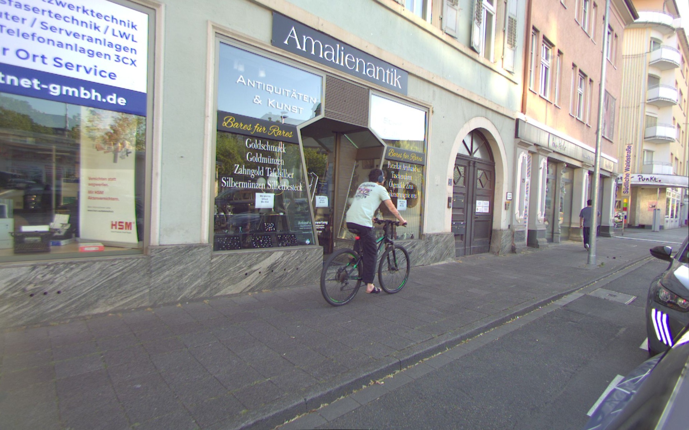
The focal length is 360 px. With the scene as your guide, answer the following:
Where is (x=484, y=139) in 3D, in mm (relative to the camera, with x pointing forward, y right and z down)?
(9739, 3953, -1874)

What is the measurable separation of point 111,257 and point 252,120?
2.32 m

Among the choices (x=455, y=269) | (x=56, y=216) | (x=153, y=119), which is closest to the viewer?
(x=153, y=119)

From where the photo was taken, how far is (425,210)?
7.65 metres

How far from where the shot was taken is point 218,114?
15.1ft

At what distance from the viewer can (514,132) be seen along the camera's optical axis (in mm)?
10310

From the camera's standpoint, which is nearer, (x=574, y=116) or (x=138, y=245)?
(x=138, y=245)

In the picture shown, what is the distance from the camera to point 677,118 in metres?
32.7

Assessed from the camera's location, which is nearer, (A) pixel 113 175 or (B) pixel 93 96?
(B) pixel 93 96

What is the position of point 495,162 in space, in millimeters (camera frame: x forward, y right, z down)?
(10064, 4390, -1316)

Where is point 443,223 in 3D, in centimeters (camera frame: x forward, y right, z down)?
(814, 236, 28)

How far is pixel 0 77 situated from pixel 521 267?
893 cm

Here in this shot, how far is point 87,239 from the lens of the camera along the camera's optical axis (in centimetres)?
437

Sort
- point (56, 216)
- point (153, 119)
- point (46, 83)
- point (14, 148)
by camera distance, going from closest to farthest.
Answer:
point (46, 83) < point (153, 119) < point (56, 216) < point (14, 148)

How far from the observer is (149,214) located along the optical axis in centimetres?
411

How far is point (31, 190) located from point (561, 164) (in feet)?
53.2

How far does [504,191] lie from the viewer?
400 inches

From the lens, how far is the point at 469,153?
9.18 m

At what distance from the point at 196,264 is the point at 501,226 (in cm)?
860

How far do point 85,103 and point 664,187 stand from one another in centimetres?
4159

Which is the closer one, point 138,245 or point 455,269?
point 138,245

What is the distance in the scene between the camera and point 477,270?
7.25 m

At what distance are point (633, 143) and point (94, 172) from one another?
33.2 metres
